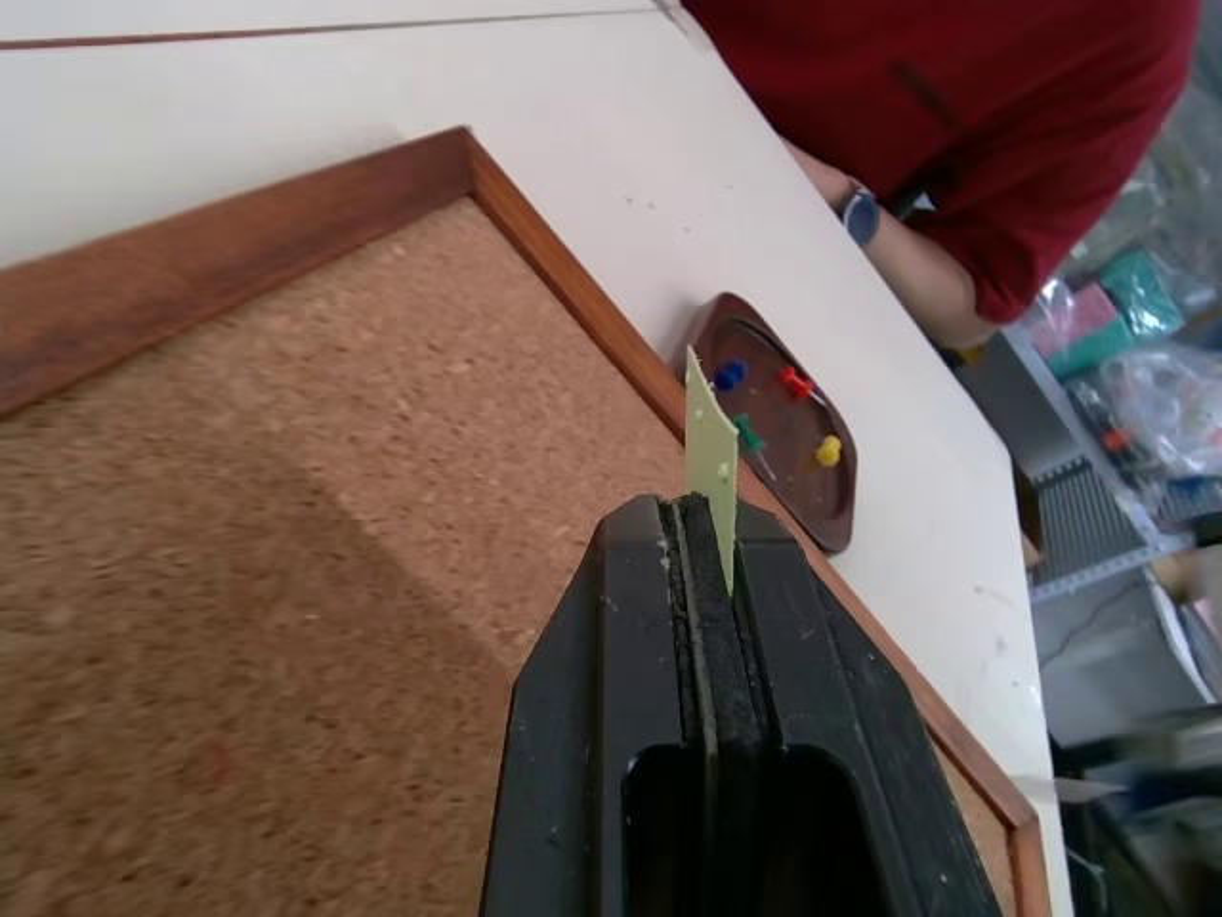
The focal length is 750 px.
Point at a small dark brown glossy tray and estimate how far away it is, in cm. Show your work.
Pixel: (833, 501)
Endpoints: (699, 325), (853, 510)
Span in pixels = sqrt((853 - 699)^2 + (510 - 325)^2) = 241 px
Actual span: about 9.4 cm
Depth = focal length * actual span / span in pixels = 750 * 9.4 / 241 = 29.3 cm
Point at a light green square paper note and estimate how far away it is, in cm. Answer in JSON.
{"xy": [713, 453], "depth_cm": 9.2}
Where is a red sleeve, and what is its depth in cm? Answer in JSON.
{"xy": [953, 115], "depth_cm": 61.5}
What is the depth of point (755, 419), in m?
0.272
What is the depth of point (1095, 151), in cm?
61.5
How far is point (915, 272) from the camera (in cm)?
71.9
